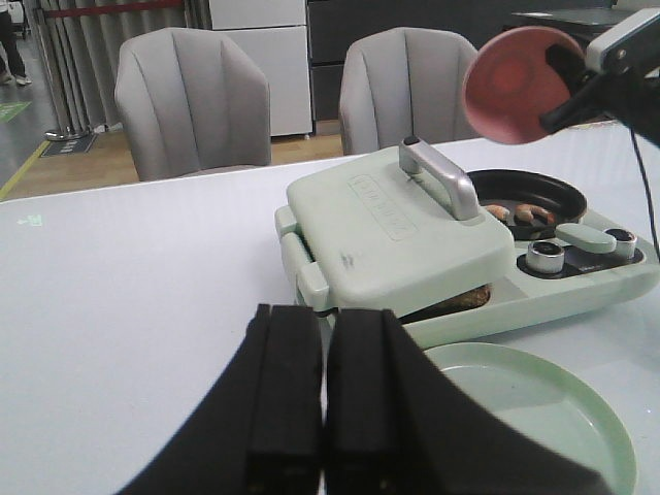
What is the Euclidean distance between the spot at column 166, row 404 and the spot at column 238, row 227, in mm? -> About 331 mm
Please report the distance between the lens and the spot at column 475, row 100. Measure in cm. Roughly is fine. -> About 57 cm
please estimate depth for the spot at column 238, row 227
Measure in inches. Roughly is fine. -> About 29 in
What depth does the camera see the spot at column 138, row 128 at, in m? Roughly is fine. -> About 1.57 m
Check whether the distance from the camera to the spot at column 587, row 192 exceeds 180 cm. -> No
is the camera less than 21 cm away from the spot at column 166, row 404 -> No
